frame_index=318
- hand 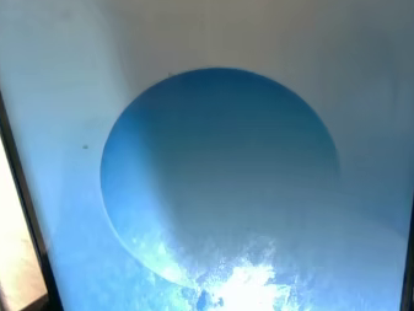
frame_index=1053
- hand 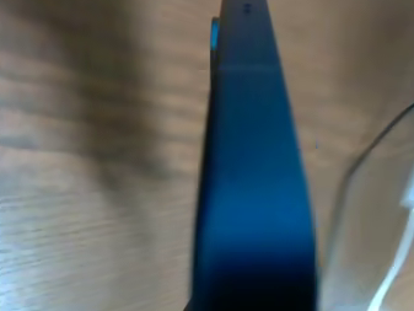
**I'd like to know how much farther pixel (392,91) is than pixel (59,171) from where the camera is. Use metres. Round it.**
About 0.19 m

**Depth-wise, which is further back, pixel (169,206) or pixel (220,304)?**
Pixel (169,206)

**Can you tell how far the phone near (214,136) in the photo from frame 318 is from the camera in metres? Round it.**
About 0.07 m

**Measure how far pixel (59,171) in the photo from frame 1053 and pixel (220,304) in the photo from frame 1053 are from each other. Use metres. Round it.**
About 0.14 m

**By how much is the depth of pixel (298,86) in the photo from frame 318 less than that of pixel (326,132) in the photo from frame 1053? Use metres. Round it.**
0.24 m

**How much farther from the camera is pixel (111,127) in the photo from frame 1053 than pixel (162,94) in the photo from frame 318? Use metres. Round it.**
0.12 m

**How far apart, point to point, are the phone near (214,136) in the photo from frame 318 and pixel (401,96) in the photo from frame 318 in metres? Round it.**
About 0.03 m

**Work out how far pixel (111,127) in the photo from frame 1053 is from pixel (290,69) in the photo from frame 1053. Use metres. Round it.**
About 0.12 m

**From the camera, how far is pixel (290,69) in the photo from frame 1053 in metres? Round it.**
About 0.25 m

